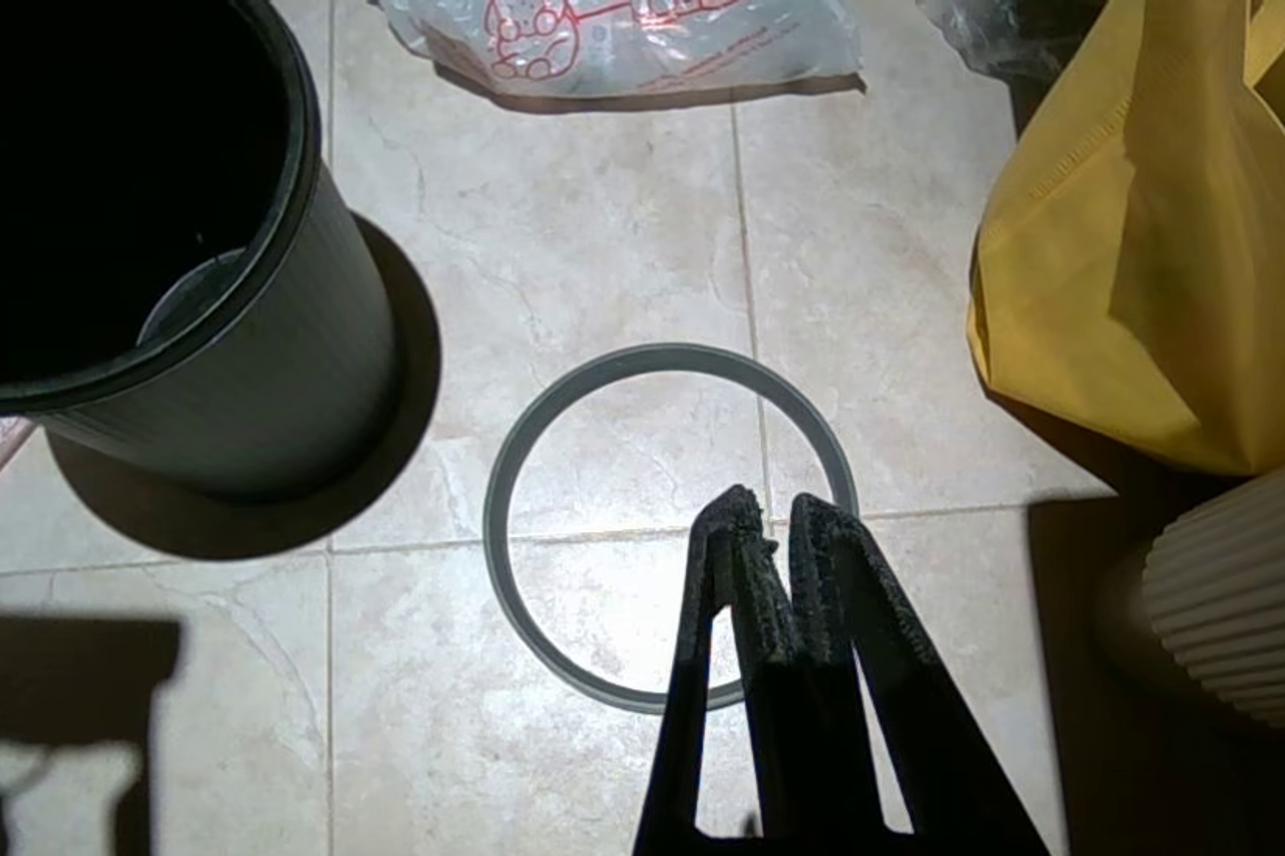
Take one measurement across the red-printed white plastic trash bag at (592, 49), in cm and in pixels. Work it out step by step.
True span ≈ 33.4 cm
Endpoints: (408, 49), (857, 49)
Span in the image = 857 - 408 = 449 px
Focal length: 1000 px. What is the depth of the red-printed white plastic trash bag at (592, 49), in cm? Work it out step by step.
Depth = focal length * true span / span in the image = 1000 * 33.4 / 449 = 74.4 cm
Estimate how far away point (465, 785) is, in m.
0.655
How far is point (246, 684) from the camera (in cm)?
66.6
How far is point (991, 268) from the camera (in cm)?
68.0
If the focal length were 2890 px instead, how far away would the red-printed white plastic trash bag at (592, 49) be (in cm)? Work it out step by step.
Depth = focal length * true span / span in the image = 2890 * 33.4 / 449 = 215.0 cm
